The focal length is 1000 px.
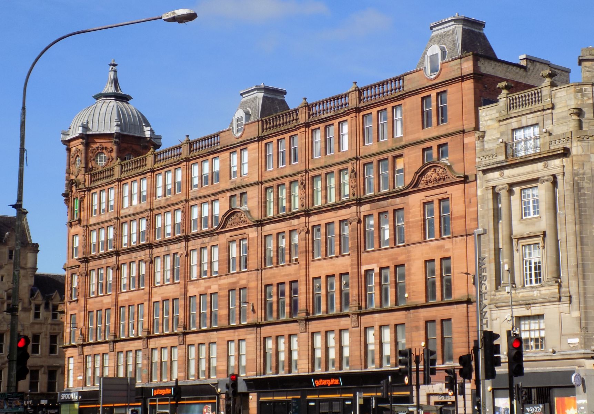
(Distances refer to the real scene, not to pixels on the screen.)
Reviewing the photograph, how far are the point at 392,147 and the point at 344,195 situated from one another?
5.18 meters

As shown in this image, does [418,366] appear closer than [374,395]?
Yes

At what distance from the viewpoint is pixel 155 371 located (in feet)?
260

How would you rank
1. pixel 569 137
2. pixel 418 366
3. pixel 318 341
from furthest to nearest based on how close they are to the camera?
1. pixel 318 341
2. pixel 569 137
3. pixel 418 366

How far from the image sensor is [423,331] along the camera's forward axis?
59.0 m

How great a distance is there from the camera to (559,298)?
52.5 metres

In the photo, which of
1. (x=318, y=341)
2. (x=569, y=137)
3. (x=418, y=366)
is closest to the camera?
(x=418, y=366)

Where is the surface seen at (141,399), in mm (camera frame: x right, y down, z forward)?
(-12310, 15244, 79312)

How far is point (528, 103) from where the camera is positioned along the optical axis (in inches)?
2181

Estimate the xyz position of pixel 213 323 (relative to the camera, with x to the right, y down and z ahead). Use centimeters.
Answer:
(-627, 868, 7494)

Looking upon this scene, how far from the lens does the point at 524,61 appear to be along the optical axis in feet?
206

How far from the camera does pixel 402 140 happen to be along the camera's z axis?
62125 millimetres

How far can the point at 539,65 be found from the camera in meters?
63.6

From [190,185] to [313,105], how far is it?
1460cm

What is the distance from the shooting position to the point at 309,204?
67688mm

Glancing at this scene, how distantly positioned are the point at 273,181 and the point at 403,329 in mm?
15686

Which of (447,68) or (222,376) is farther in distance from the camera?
(222,376)

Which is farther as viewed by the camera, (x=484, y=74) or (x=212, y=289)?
(x=212, y=289)

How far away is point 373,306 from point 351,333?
2.42 m

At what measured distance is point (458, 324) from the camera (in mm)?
57125

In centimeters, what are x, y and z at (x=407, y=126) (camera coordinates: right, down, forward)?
(679, -497, 6162)

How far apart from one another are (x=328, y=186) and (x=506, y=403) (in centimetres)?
1952

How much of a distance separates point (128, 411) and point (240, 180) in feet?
68.4
